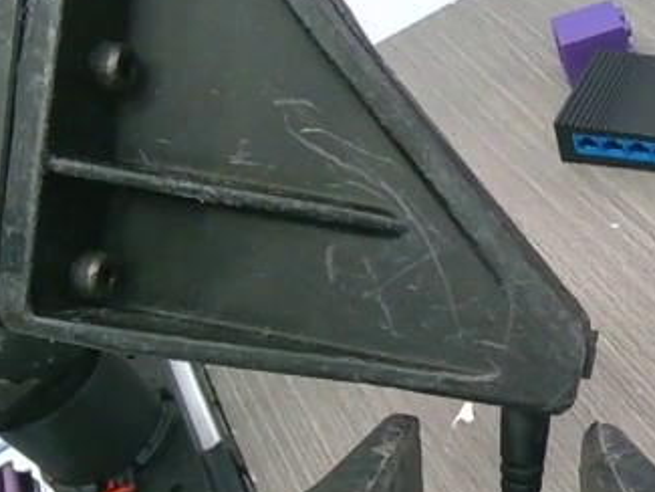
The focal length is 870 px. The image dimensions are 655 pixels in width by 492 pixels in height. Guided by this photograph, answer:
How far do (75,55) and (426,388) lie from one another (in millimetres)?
67

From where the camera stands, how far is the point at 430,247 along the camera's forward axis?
130 mm

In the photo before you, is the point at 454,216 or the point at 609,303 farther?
the point at 609,303

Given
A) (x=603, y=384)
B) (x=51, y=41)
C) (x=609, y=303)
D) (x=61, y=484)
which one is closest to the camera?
(x=51, y=41)

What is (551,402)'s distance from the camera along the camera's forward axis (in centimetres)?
12.8

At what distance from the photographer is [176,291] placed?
140mm

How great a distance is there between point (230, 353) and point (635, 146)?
1.188ft

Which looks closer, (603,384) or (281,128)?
(281,128)

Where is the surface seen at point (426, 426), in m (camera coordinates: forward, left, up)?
(0.392, -0.045, -0.082)

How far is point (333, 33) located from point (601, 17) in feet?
1.378

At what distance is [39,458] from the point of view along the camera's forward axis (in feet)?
1.351

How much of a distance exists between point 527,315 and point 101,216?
0.065 meters

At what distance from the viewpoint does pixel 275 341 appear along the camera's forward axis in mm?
135

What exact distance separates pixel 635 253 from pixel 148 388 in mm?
243

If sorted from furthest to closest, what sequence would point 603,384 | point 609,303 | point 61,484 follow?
1. point 61,484
2. point 609,303
3. point 603,384

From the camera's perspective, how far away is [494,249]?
128 mm

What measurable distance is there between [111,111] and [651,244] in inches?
13.10

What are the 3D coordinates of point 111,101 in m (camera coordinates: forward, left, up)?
(0.137, 0.030, 0.020)

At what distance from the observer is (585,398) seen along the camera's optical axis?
0.366 meters

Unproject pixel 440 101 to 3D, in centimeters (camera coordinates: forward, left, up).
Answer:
(56.2, -7.3, 9.1)

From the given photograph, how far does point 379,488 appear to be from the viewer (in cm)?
10.6

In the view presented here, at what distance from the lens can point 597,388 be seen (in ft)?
1.203

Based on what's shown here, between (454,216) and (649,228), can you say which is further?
(649,228)
